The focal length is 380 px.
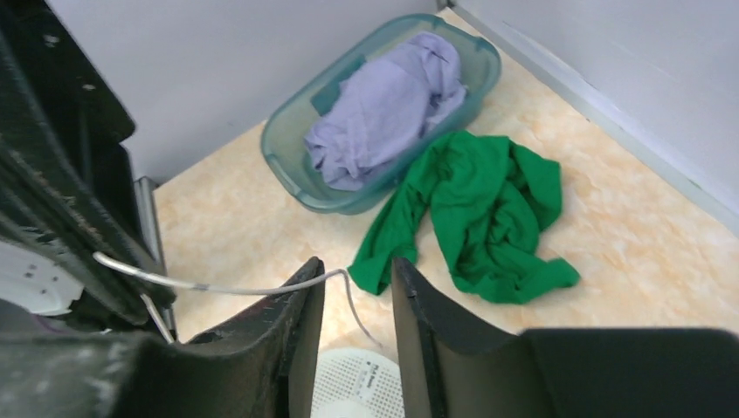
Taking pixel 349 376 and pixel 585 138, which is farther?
pixel 585 138

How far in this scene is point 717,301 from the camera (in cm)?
40.0

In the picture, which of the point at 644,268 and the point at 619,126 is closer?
the point at 644,268

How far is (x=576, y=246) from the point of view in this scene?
47.0cm

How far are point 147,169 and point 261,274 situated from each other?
400 mm

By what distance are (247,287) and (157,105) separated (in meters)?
0.390

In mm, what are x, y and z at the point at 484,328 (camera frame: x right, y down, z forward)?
(24, 26, 80)

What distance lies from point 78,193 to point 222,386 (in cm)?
8.0

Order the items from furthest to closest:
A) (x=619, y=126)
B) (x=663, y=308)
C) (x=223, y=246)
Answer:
(x=223, y=246), (x=619, y=126), (x=663, y=308)

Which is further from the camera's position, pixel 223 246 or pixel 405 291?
pixel 223 246

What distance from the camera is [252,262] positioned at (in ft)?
1.996

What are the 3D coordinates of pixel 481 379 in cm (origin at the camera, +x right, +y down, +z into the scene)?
(1.2, 1.9, 4.2)

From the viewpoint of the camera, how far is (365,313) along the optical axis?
0.512 metres

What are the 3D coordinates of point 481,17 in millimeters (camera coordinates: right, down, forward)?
(214, -365, 719)

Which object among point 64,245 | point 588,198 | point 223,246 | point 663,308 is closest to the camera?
point 64,245

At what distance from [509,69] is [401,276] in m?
0.613

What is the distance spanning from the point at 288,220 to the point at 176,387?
23.64 inches

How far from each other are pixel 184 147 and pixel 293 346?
0.818 metres

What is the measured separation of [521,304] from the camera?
45.6cm

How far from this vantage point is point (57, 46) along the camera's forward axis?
0.122 metres

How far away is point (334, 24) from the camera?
0.734 meters

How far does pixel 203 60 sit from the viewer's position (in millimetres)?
674

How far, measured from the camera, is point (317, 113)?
66.0 cm
